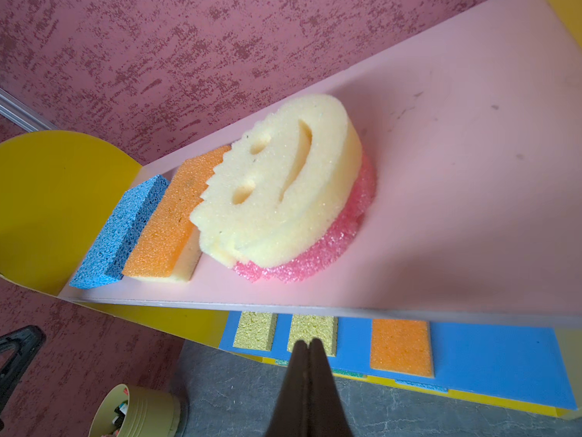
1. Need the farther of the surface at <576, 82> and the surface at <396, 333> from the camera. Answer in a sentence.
The surface at <396, 333> is the farther one.
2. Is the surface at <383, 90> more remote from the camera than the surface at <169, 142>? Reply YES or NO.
NO
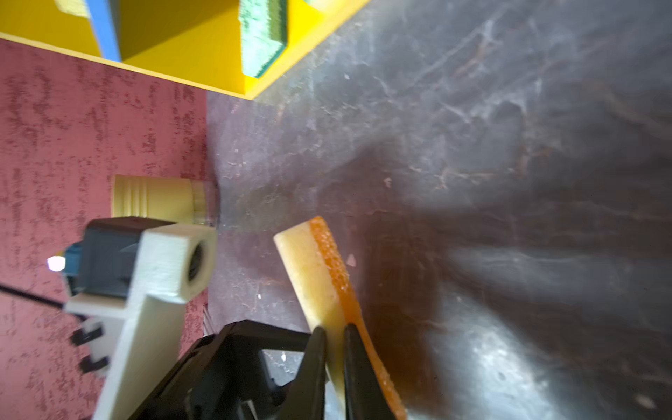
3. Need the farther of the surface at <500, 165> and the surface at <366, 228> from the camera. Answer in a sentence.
The surface at <366, 228> is the farther one.
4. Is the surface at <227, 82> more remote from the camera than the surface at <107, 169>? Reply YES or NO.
NO
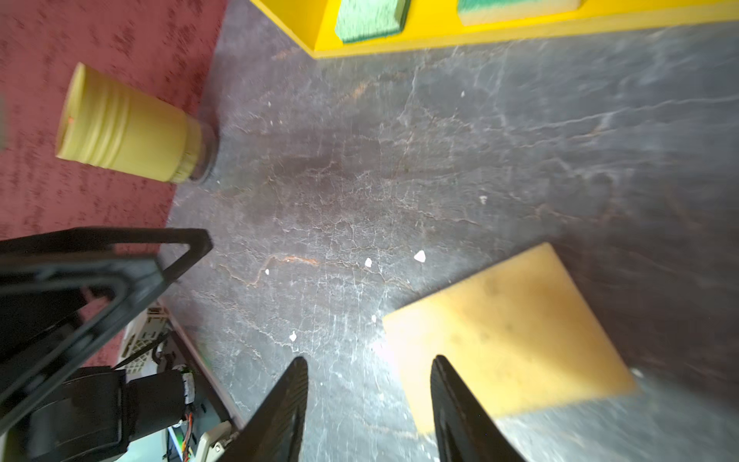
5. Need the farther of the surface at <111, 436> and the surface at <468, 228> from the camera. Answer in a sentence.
The surface at <111, 436> is the farther one.
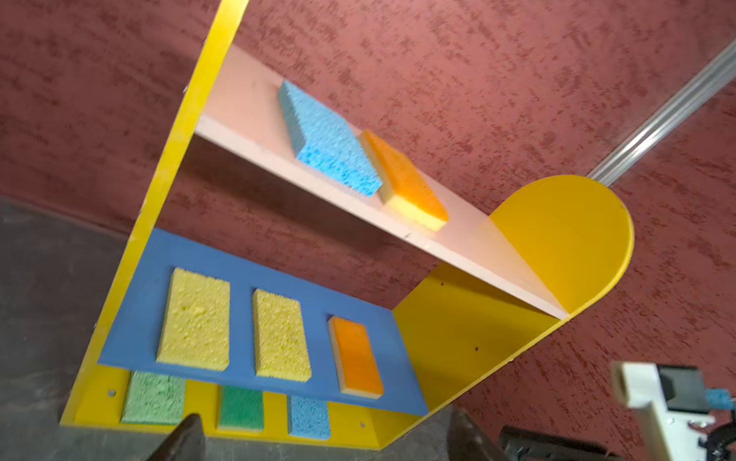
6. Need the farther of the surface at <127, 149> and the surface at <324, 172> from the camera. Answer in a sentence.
The surface at <127, 149> is the farther one.
